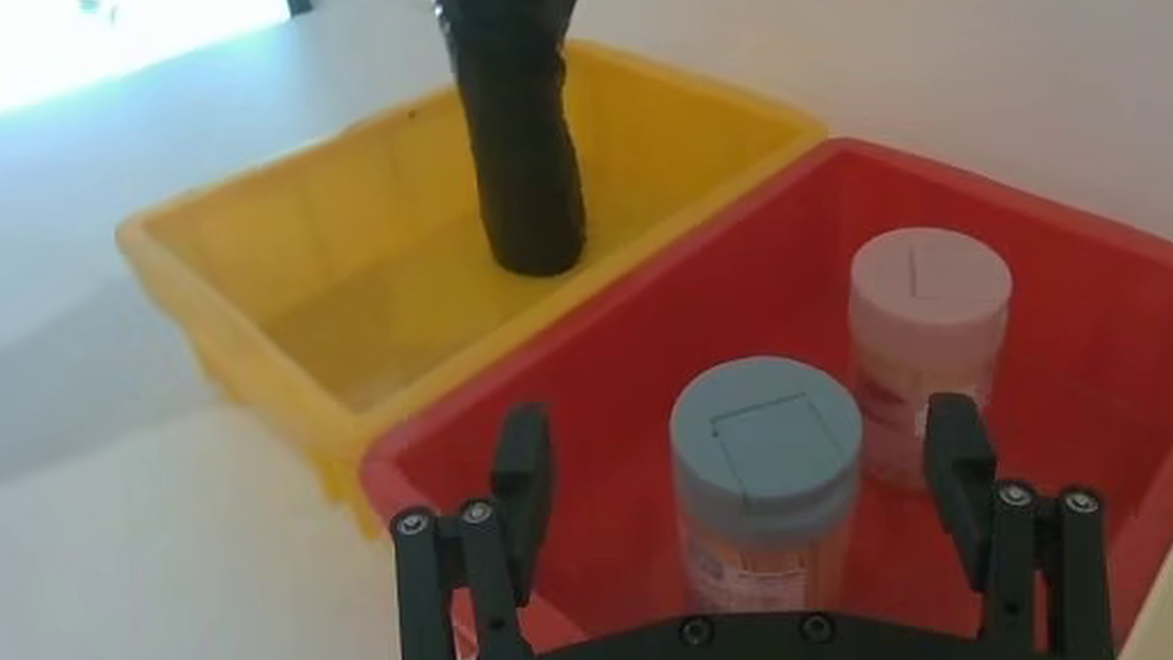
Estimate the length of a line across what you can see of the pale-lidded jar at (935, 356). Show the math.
True span ≈ 4.6 cm
Edge pixels: (852, 356), (998, 356)
Span in the image = 998 − 852 = 146 px
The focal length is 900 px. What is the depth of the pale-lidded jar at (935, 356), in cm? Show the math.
Distance from the camera = focal length × true span ÷ span in the image = 900 × 4.6 ÷ 146 = 28.4 cm
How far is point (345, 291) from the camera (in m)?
0.415
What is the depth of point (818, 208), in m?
0.380
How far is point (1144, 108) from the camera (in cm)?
36.3
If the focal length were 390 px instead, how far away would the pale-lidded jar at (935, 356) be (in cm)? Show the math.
Distance from the camera = focal length × true span ÷ span in the image = 390 × 4.6 ÷ 146 = 12.3 cm
